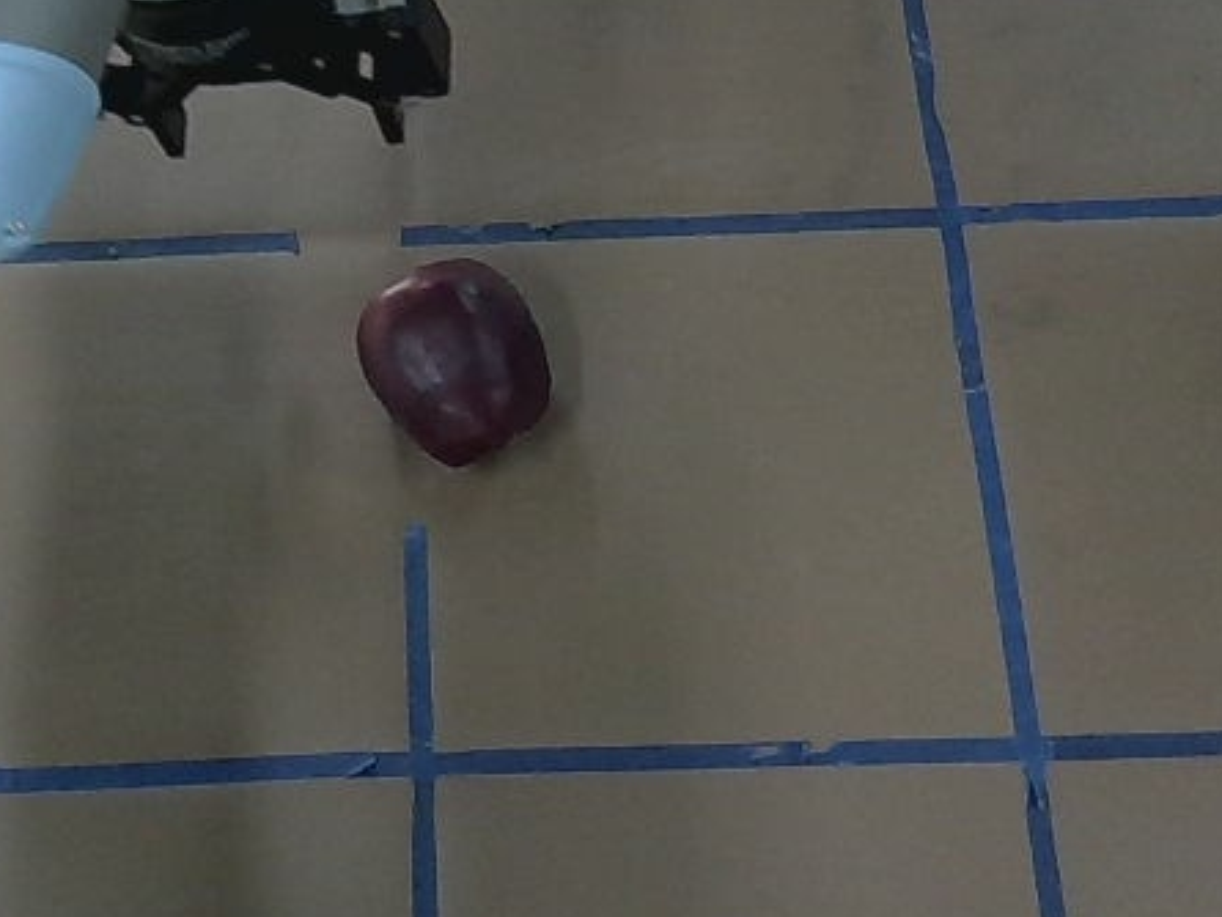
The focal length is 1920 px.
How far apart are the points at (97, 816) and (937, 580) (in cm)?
36.2
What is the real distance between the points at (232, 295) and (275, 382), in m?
0.051
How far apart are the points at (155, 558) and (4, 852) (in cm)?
13.5
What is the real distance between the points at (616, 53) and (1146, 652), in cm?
35.4
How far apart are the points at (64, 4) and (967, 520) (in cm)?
49.6
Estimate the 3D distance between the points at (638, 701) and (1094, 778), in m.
0.183
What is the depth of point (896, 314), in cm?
85.7
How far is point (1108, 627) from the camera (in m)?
0.795
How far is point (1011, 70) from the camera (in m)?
0.903
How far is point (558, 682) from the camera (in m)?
0.797
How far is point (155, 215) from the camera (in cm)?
89.5
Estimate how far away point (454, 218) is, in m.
0.889
